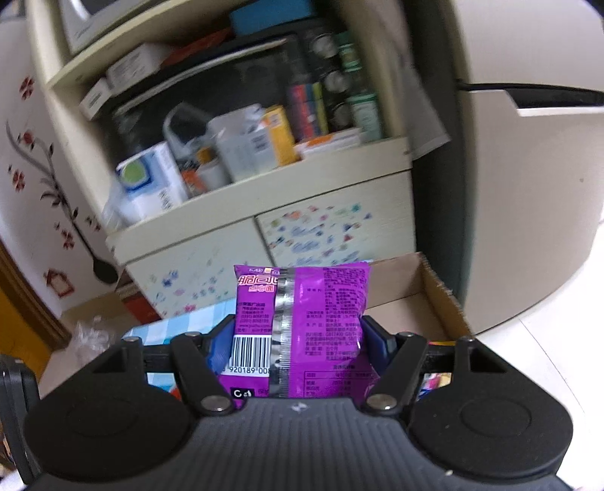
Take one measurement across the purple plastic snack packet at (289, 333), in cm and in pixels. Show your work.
True size ≈ 5.8 cm
Edges: (235, 335), (362, 332)
Apparent size = √((362 − 235)² + (335 − 332)²) = 127 px
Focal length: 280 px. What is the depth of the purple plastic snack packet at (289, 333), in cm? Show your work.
Depth = focal length × true size / apparent size = 280 × 5.8 / 127 = 12.8 cm
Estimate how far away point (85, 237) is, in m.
0.89
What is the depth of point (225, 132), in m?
0.35
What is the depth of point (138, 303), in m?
0.70
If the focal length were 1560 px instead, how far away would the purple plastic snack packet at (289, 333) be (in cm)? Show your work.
Depth = focal length × true size / apparent size = 1560 × 5.8 / 127 = 71.2 cm
